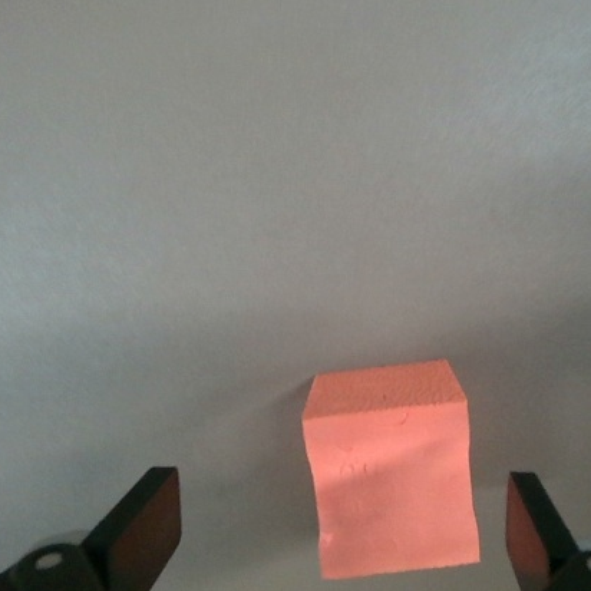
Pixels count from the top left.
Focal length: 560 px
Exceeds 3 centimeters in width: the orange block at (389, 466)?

yes

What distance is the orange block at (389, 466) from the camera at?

19.5 centimeters

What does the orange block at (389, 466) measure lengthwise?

7.9 centimeters

